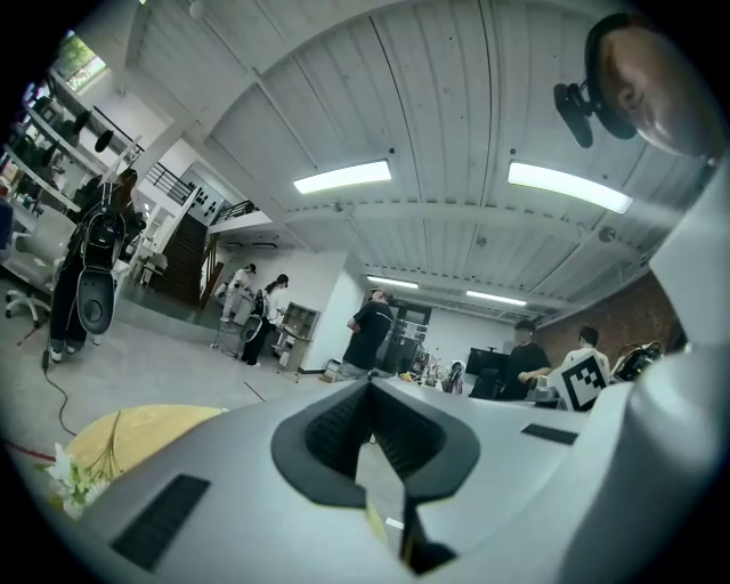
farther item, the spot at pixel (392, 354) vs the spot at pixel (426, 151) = the spot at pixel (392, 354)
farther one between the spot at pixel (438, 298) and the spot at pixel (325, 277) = the spot at pixel (438, 298)
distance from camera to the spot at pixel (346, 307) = 4.13 metres
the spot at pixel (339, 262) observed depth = 3.86 metres
